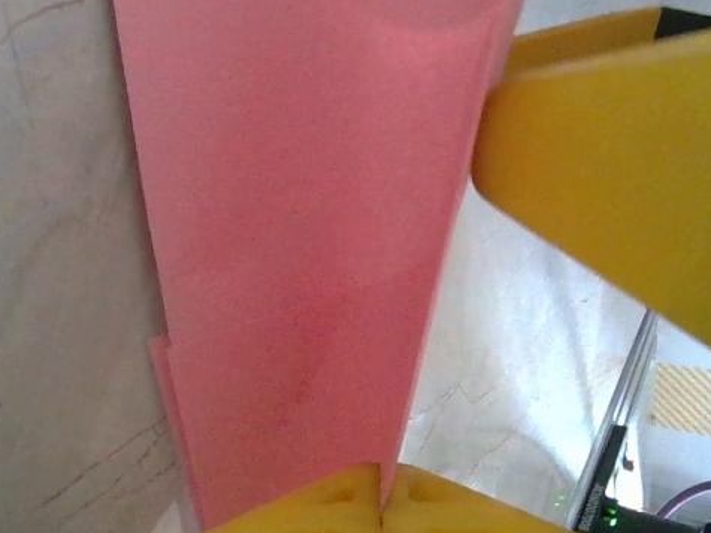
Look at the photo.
The forward distance from the fingertips along the gripper's axis to the pink paper sheet seen at (312, 60) is one inch.
To face the pink paper sheet seen at (312, 60) head-on, the arm should shift in its camera frame up.
